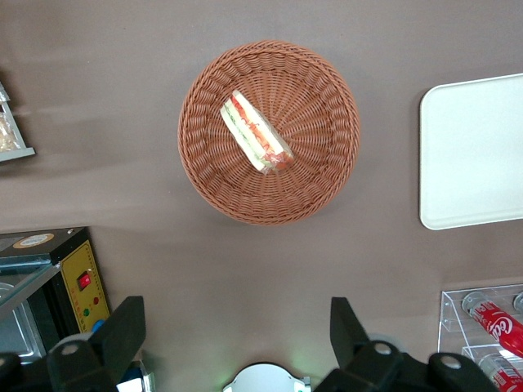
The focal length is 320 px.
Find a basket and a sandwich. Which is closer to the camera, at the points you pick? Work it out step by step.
Basket: at (327, 105), depth ≈ 53.0 cm
Sandwich: at (254, 130), depth ≈ 46.5 cm
Comparison: 46.5 < 53.0
Closer: sandwich
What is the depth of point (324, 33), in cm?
51.4
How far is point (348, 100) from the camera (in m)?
0.489
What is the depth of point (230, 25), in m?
0.511
